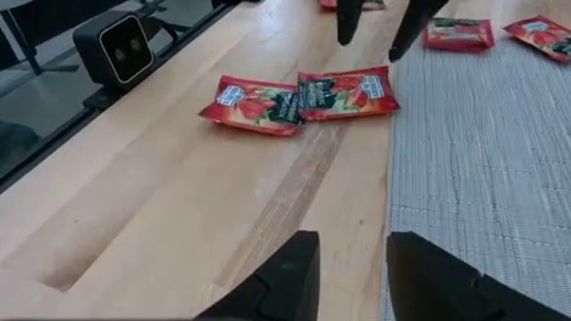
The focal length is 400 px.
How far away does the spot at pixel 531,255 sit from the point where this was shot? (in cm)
20.1 centimeters
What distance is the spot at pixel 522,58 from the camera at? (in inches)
13.5 inches
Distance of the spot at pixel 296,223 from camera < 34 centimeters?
Yes
